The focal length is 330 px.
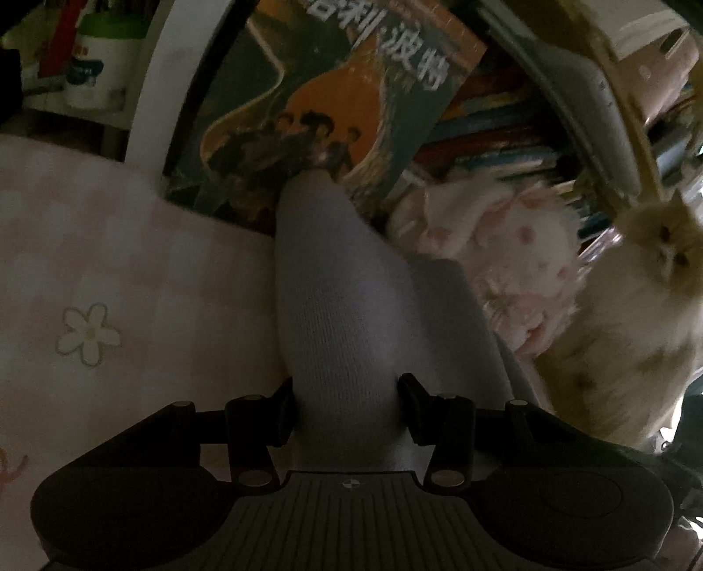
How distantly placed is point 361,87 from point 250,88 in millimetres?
72

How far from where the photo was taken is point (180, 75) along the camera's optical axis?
16.0 cm

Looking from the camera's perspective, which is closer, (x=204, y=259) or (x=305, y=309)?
(x=305, y=309)

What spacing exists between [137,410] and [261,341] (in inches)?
3.35

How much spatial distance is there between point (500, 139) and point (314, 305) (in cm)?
31.7

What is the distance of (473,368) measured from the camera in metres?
0.19

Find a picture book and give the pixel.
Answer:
(334, 101)

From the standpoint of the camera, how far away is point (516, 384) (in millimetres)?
187

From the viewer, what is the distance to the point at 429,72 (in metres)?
0.19

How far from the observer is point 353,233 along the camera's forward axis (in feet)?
0.59

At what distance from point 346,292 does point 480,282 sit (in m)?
0.19

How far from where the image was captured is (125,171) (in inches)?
7.75

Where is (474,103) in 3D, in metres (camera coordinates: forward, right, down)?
(0.287, 0.130, -0.213)

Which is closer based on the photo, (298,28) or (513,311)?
(298,28)

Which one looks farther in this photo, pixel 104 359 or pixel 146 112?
pixel 146 112

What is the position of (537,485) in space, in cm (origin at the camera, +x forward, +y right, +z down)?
(5.3, 3.9, 3.8)

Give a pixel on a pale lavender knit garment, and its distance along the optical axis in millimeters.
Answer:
(343, 316), 143 millimeters

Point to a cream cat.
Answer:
(636, 299)

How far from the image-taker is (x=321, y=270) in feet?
0.51

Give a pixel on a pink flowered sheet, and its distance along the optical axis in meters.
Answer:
(110,286), 0.147 meters

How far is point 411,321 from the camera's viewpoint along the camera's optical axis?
0.20 m

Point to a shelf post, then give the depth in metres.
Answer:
(154, 75), 0.155 metres
